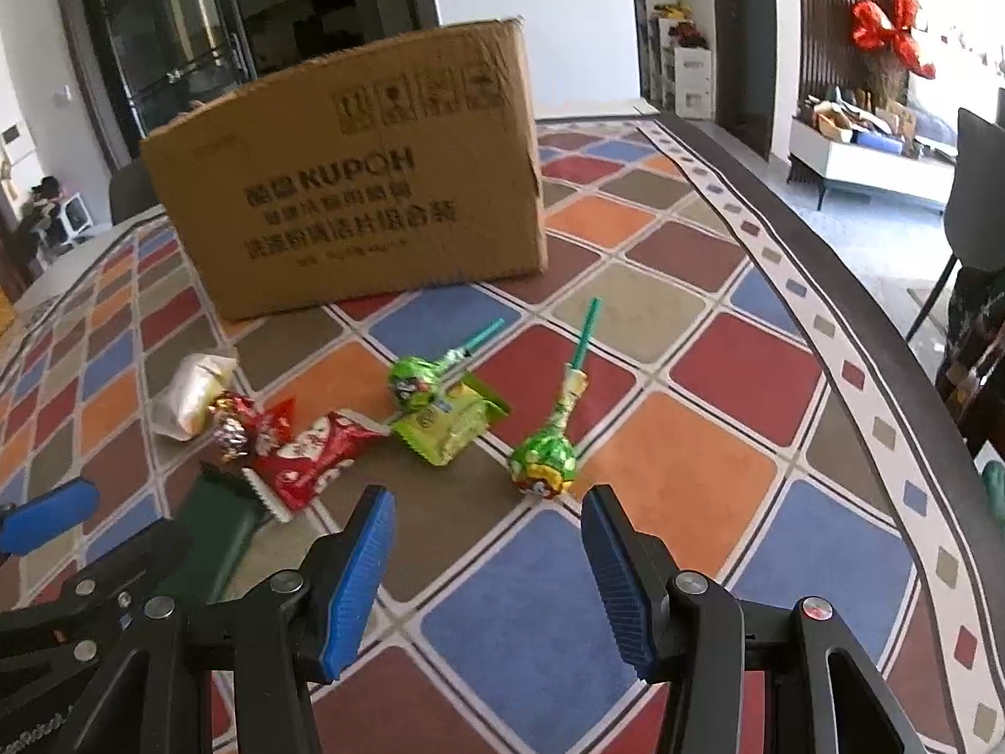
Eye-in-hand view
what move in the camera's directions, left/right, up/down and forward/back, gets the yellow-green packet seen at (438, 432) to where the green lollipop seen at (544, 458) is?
4.0 centimeters to the right, 0.6 centimeters down, 2.8 centimeters back.
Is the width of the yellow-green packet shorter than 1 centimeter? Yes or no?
No.
